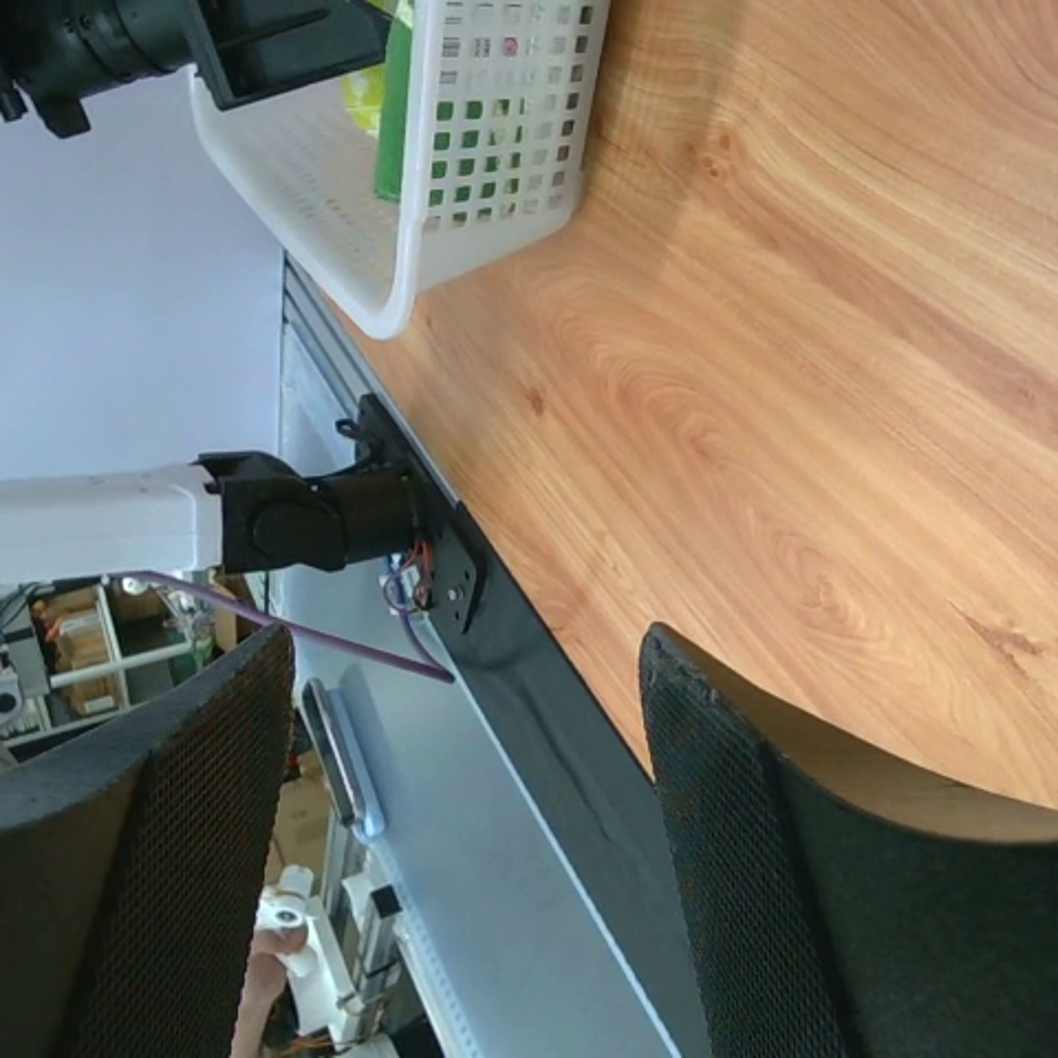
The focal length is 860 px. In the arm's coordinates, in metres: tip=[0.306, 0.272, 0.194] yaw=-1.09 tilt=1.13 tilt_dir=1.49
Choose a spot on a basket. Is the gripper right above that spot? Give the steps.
Basket: pixel (501, 71)
Going straight down, the gripper lands at: (1053, 486)
Gap right in the picture ≈ -0.182 m
Gap up in the picture ≈ 0.118 m
Picture right, in the arm's axes = (cos(yaw), sin(yaw)) = (cos(-1.09), sin(-1.09)) = (0.462, -0.887)
Picture up, in the arm's axes = (-sin(yaw), cos(yaw)) = (0.887, 0.462)
Move = gap right × picture right + gap up × picture up = -0.182 × (0.462, -0.887) + 0.118 × (0.887, 0.462) = (0.021, 0.216) m
Target = tip + move = (0.306, 0.272) + (0.021, 0.216) = (0.327, 0.488) m
Distance to move = √(0.021² + 0.216²) = 0.217 m
Lined up (within 0.02 m)? 0.217 ≥ 0.02, so no
